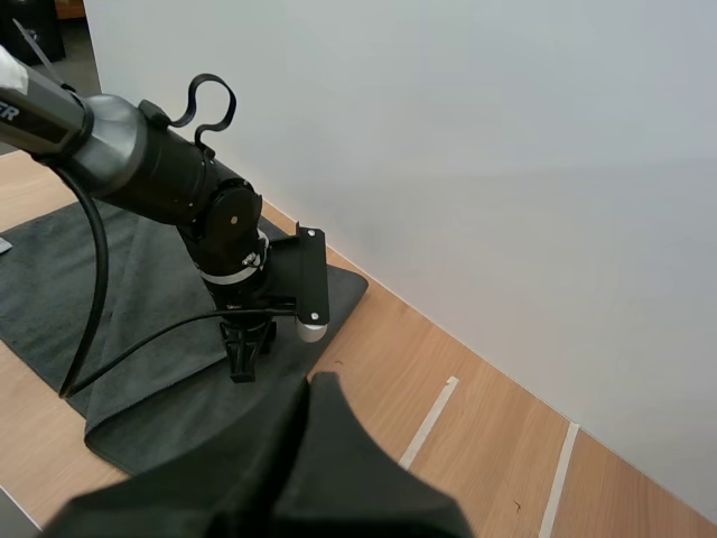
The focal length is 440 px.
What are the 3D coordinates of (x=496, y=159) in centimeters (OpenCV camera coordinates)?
(13.7, -11.6, 44.4)

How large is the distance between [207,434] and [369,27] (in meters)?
0.444

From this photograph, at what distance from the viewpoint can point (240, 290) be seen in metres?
0.374

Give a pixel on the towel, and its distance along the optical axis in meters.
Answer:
(146,393), 0.435 meters

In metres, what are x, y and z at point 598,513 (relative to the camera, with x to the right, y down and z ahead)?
(0.273, 0.280, 0.499)

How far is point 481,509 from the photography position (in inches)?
18.28

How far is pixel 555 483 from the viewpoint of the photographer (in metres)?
0.508

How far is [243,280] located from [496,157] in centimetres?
27.9

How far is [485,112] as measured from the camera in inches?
16.73

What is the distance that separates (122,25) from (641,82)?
2.311 feet

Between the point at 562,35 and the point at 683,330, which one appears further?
the point at 683,330

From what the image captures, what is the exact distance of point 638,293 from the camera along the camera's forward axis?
435 millimetres

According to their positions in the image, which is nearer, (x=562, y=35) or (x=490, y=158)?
(x=562, y=35)

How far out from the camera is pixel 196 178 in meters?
0.292

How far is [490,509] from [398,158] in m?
0.405

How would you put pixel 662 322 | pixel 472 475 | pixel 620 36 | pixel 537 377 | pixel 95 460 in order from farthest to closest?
pixel 537 377, pixel 472 475, pixel 662 322, pixel 95 460, pixel 620 36

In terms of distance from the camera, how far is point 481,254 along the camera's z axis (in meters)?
0.517

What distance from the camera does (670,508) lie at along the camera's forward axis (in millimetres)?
529
